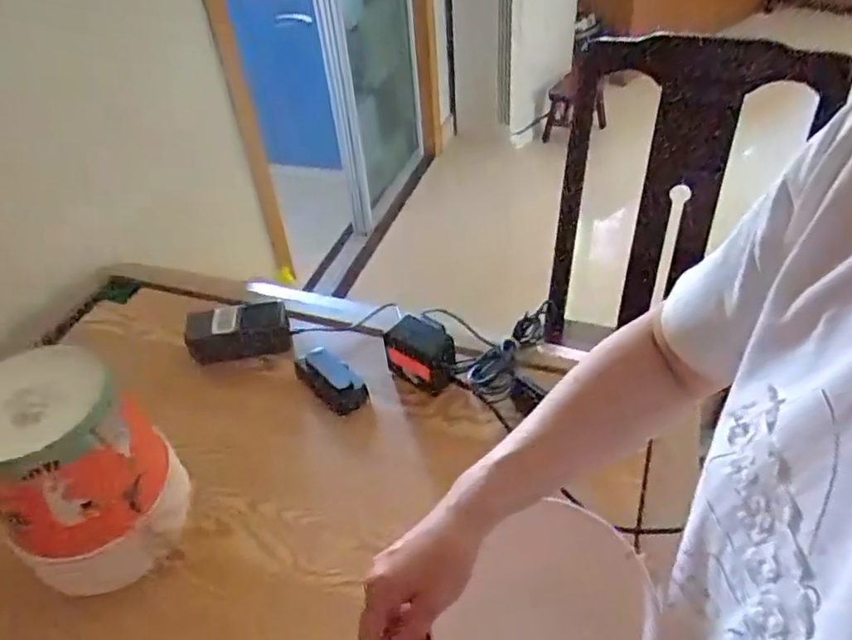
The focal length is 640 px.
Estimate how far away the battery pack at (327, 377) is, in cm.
81.5
